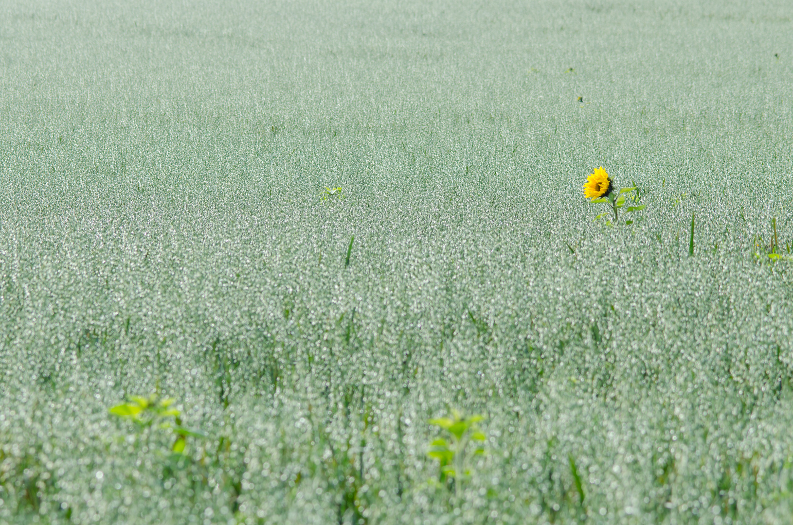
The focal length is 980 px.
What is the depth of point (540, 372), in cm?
362.6
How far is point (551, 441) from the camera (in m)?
3.060
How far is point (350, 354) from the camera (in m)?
3.707
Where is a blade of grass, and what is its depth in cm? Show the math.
Position in the image: (576, 478)
Opposite edges: (570, 454), (583, 503)
Apparent size = √((583 − 570)² + (503 − 454)²) = 51 px
Physical size ≈ 15.0 cm
Depth = focal length × physical size / apparent size = 980 × 15.0 / 51 = 288.2 cm
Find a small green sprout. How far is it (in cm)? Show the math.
Position in the image: (156, 415)
Opposite edges: (117, 405), (205, 436)
Apparent size = √((205 − 117)² + (436 − 405)²) = 93 px
Physical size ≈ 28.1 cm
Depth = focal length × physical size / apparent size = 980 × 28.1 / 93 = 296.1 cm
